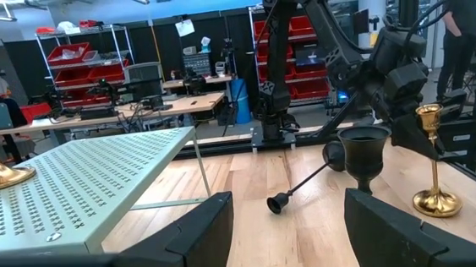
**What's the planar correction from the current tool axis to the gold candle stick holder near (437, 204) in mm? Return JSON. Positive means left and up.**
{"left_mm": -247, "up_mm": -154}

**The gold candle stick holder near (437, 204): still ahead of the fingertips after they advance 100 mm in the direction they face? Return JSON.**
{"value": true}

